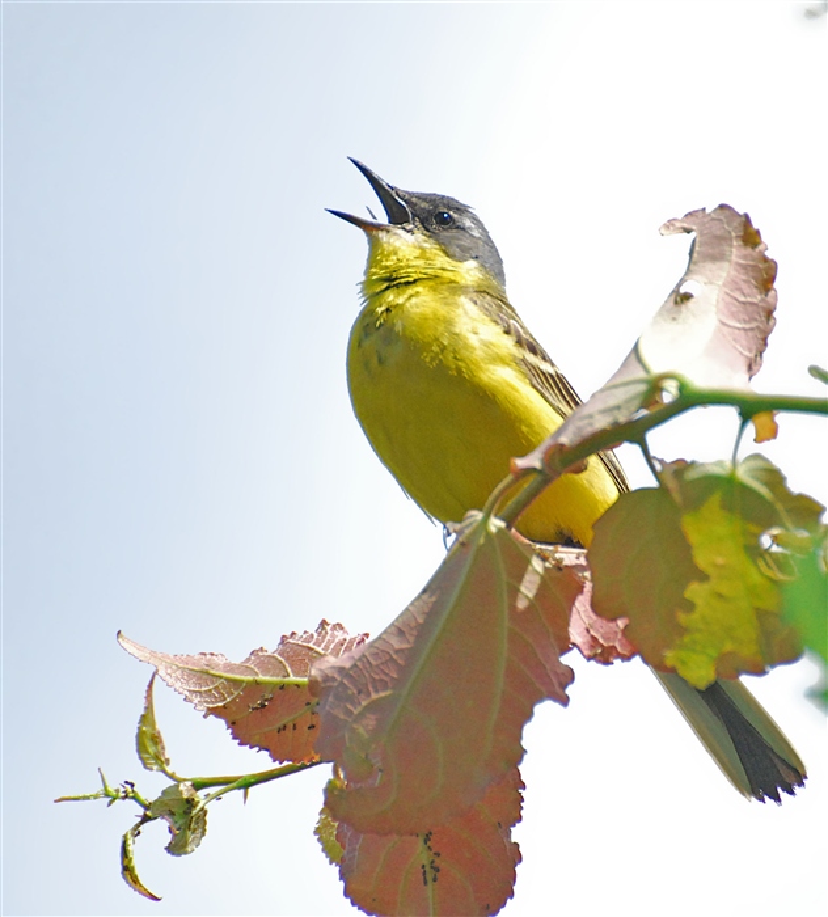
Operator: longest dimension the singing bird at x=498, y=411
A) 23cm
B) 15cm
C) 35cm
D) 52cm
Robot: B)
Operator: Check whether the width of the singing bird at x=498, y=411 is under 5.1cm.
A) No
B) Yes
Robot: B)
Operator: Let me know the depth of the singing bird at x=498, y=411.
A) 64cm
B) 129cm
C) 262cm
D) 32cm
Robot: D)
